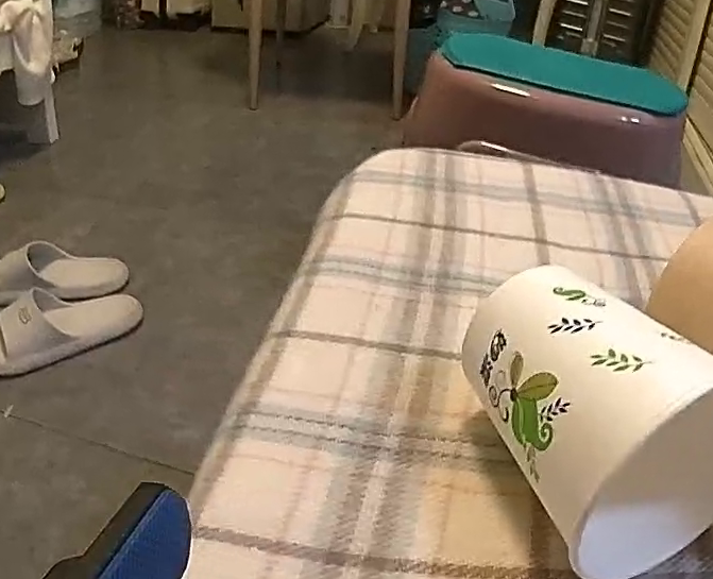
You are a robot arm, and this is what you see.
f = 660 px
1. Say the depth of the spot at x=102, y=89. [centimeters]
193 centimeters.
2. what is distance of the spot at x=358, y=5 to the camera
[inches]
95 inches.
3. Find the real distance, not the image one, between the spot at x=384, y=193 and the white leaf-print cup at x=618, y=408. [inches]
9 inches.
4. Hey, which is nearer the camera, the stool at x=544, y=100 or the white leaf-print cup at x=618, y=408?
The white leaf-print cup.
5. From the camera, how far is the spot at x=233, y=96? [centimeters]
190 centimeters.
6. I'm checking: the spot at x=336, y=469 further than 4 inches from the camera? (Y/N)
Y.
